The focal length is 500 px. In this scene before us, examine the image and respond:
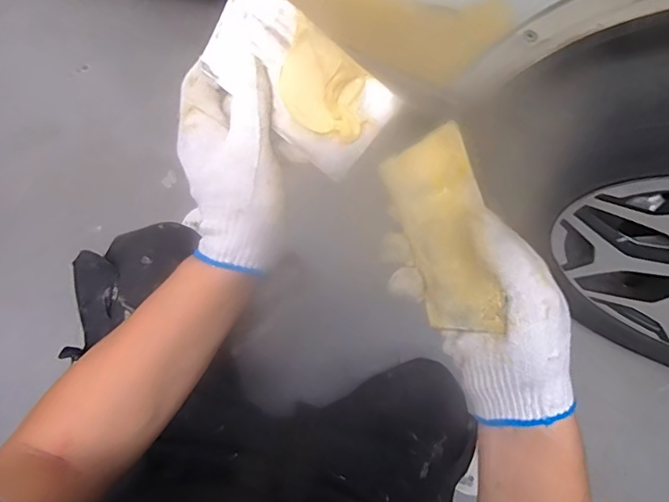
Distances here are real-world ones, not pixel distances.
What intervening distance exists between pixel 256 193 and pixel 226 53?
0.101 meters

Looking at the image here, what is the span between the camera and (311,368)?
3.247 feet

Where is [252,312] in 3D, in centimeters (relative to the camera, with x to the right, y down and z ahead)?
(-15.8, 11.9, 95.7)

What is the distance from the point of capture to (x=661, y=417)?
0.980 meters

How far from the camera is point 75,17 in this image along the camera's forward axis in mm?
1115

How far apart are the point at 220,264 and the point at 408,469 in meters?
0.454

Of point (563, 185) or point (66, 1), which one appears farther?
point (66, 1)

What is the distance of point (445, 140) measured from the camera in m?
0.307

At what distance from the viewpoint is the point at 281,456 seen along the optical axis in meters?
0.581

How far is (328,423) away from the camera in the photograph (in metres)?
0.680

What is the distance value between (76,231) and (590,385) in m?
1.079

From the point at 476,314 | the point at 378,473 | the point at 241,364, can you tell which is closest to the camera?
the point at 476,314

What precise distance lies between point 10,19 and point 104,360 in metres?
1.135

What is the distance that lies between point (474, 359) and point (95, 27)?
116.0 centimetres

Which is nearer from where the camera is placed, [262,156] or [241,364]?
[262,156]

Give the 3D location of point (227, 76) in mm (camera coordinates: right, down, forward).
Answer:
(-75, -123, 346)

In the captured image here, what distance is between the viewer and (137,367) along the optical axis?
36.6 centimetres

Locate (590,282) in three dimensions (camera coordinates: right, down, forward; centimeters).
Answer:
(42.7, 5.3, 83.2)

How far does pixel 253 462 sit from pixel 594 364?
0.753 meters

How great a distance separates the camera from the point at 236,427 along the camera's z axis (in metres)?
0.608

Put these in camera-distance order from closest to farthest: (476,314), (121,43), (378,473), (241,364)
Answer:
1. (476,314)
2. (378,473)
3. (241,364)
4. (121,43)

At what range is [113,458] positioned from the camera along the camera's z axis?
0.364m

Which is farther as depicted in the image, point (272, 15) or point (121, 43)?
point (121, 43)
